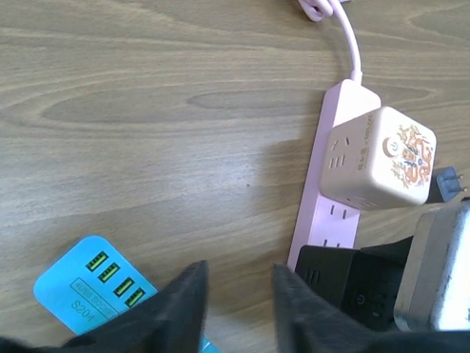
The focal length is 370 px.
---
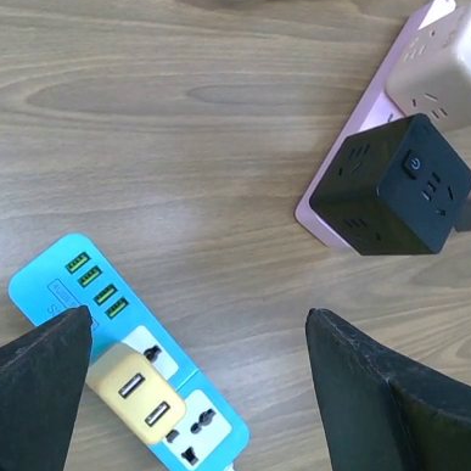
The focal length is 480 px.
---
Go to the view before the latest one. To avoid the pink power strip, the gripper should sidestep left.
